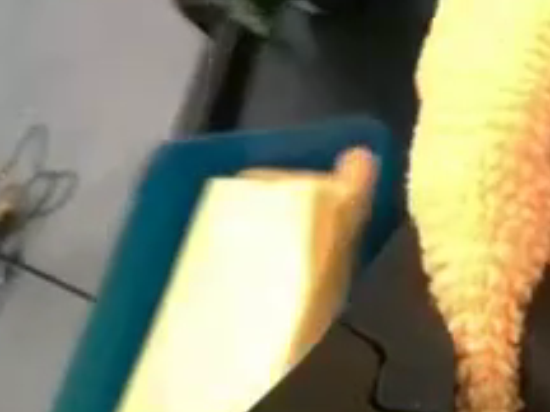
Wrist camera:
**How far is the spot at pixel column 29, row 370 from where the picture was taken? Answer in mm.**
2178mm

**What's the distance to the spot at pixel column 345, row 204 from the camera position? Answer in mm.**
395mm

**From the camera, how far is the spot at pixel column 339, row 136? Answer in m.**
0.439m

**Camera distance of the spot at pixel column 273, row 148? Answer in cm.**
48.8cm

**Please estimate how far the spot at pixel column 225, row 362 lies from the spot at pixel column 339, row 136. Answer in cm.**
13.0cm

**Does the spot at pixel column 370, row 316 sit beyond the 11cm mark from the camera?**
no

